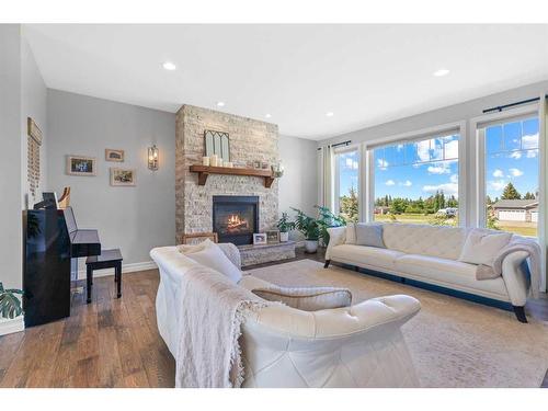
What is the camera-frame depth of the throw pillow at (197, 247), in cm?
215.2
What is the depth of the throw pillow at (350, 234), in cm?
443.0
